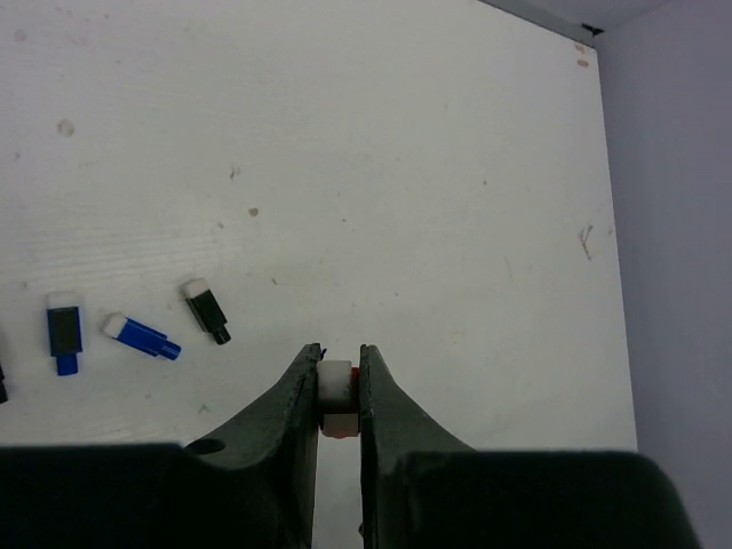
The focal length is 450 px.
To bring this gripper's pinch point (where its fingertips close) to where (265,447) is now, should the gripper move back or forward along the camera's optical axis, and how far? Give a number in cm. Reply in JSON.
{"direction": "back", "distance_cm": 7.5}

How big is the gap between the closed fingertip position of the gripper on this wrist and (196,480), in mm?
109

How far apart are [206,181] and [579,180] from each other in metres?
0.47

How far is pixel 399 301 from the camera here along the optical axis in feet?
1.19

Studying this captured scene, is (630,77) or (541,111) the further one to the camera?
(630,77)

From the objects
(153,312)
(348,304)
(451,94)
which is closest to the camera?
(153,312)

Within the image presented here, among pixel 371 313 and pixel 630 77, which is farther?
pixel 630 77

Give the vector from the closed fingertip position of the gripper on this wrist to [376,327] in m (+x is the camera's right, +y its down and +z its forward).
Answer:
(0.011, 0.014, 0.200)

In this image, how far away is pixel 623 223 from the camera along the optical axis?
651mm

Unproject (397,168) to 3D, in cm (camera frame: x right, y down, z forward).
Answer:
(2.0, -9.0, 36.8)

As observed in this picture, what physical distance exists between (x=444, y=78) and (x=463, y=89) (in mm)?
27

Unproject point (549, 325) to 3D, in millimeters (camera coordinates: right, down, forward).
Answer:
(200, 54, 503)

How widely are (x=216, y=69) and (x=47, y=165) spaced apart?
114 mm

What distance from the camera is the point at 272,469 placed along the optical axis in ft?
0.21

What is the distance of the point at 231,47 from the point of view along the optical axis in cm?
28.4

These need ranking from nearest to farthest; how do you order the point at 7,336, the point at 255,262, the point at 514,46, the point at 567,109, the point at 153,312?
the point at 7,336
the point at 153,312
the point at 255,262
the point at 514,46
the point at 567,109

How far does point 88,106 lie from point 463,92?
0.32 m

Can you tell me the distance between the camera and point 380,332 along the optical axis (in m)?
0.35

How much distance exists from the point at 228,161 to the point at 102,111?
71 millimetres

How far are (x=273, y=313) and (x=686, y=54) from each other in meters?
0.63

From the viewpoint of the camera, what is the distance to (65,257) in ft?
0.74

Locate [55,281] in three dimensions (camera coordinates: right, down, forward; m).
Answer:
(-0.159, 0.002, 0.221)

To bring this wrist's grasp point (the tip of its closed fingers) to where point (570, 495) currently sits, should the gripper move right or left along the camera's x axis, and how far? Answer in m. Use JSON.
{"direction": "right", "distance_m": 0.022}

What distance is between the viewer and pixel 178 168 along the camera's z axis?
26.1 centimetres

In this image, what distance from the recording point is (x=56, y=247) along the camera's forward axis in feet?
0.73

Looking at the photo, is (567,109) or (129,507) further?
(567,109)

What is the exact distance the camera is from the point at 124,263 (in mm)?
241
